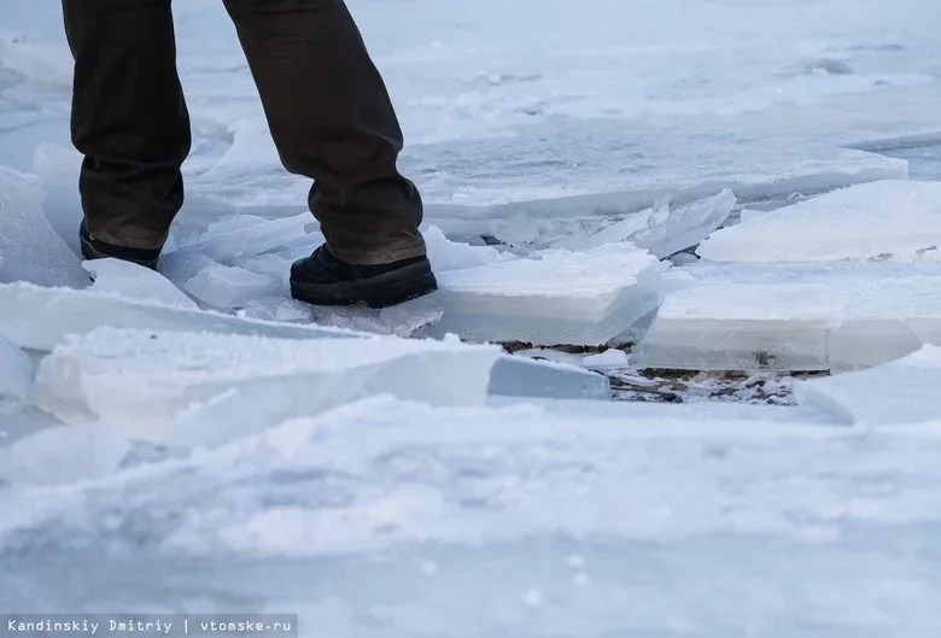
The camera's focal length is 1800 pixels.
1. what is distance of the black boot seen at (360, 280) to the camera
In m, please. No need to be exact. Just the number.
3.3
